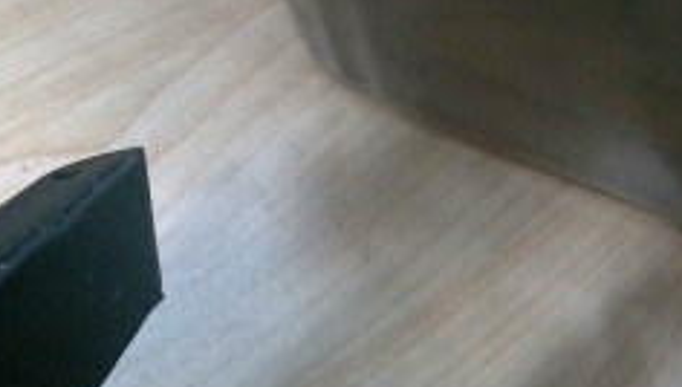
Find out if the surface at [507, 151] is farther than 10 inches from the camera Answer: No.
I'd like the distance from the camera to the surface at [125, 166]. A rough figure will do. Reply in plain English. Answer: Seen from the camera, the surface at [125, 166] lies at a depth of 3 inches.
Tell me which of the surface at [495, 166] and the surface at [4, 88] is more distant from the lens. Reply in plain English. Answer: In this photo, of the surface at [495, 166] and the surface at [4, 88], the more distant one is the surface at [4, 88].
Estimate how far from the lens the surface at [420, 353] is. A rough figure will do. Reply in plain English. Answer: By my estimate, the surface at [420, 353] is 5 inches from the camera.
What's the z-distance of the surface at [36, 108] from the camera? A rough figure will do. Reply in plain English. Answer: The surface at [36, 108] lies at roughly 6 inches from the camera.
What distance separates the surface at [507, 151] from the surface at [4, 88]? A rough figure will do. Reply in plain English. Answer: A straight line from the surface at [507, 151] to the surface at [4, 88] would be 5 inches long.
